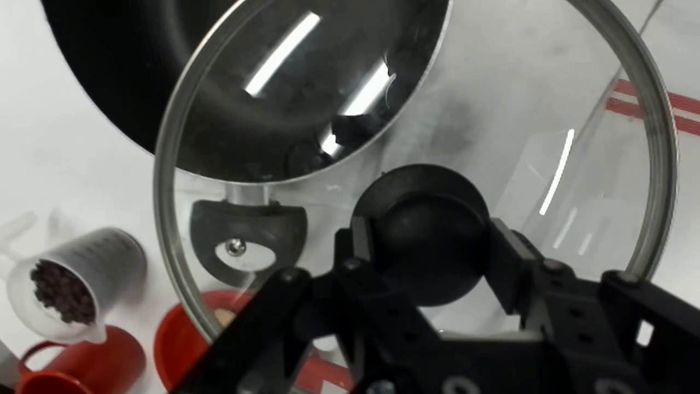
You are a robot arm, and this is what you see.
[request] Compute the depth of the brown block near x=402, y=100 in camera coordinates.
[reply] The camera can't see the brown block from here.
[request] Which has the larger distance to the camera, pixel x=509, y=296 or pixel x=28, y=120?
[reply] Pixel x=28, y=120 is further.
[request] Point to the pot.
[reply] x=131, y=71
